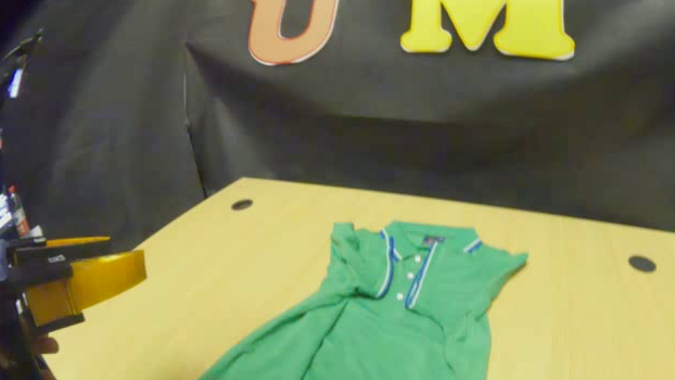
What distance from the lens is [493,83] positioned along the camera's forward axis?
1.912 feet

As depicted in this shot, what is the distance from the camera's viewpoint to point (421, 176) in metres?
0.761

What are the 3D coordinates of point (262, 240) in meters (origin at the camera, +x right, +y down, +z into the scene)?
(-0.146, 0.100, 0.642)

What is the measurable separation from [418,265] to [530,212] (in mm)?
306

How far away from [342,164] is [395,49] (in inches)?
13.25

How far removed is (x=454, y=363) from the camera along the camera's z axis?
12.69 inches

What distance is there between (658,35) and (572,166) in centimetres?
35.1

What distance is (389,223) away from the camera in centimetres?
64.5

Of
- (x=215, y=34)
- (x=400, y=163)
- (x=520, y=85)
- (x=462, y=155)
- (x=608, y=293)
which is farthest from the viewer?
(x=215, y=34)

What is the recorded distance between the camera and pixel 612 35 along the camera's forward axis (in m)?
0.401

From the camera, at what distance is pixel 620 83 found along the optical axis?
1.418 ft

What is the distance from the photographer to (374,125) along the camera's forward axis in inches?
30.14

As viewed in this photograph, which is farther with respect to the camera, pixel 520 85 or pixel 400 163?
pixel 400 163

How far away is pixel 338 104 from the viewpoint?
0.791m

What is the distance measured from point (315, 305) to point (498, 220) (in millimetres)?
393

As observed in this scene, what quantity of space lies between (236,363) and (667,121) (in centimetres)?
80.9

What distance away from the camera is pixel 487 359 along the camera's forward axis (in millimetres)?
317

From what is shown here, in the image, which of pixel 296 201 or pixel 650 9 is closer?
pixel 650 9

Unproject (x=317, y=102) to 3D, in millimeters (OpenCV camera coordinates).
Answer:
(-60, -235, 817)

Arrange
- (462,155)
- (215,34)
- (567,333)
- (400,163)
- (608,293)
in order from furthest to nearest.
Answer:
(215,34), (400,163), (462,155), (608,293), (567,333)

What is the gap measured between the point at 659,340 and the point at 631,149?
0.410 metres

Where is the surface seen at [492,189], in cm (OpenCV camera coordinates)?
(32.2, -0.6, 67.8)

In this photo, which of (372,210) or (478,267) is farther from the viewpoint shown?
(372,210)
